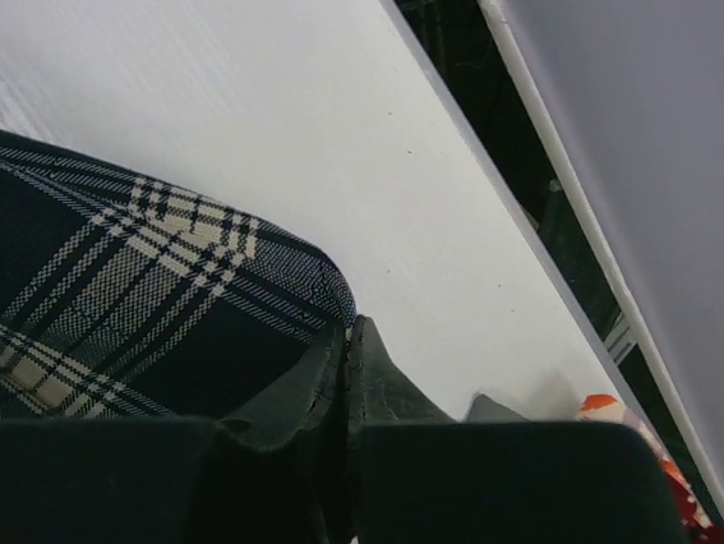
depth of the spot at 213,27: 24.0 cm
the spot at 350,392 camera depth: 9.2 cm
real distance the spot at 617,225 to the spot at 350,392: 31.1 cm
